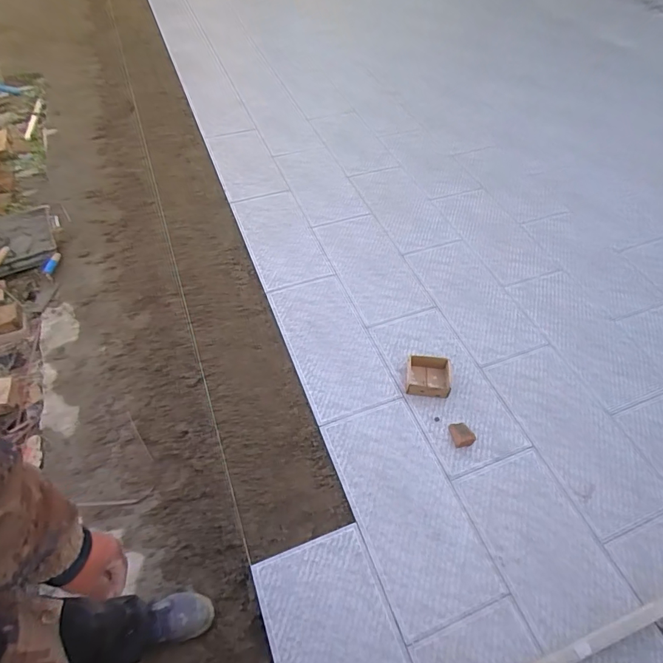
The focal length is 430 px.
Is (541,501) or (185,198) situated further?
(185,198)

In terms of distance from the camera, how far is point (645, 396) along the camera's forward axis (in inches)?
57.13

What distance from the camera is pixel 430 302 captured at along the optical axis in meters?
1.648

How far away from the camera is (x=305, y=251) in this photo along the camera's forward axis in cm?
180.3

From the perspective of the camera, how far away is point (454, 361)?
1510 millimetres

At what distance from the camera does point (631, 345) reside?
5.119 feet

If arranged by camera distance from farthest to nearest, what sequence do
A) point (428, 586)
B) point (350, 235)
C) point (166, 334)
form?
point (350, 235) → point (166, 334) → point (428, 586)

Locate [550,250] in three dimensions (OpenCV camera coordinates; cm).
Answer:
(94.8, -35.1, 185.6)

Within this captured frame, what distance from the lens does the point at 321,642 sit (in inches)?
40.37

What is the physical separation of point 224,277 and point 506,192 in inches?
55.15

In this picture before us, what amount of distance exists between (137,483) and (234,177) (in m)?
1.411

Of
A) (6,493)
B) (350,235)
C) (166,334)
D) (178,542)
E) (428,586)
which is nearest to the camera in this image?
(6,493)

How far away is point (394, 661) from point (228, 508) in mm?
556

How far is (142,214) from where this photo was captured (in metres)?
1.920

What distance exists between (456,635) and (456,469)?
0.411 metres

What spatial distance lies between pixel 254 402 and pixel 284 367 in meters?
0.166

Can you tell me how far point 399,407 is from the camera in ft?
4.549

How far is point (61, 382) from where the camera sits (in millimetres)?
1549

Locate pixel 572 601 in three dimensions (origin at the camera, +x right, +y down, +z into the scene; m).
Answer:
(0.616, 0.690, 1.096)

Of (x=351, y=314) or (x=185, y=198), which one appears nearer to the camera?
(x=351, y=314)

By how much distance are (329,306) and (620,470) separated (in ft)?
3.517

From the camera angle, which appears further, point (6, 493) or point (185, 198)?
point (185, 198)

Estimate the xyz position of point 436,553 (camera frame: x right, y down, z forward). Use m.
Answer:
(0.281, 0.595, 1.149)
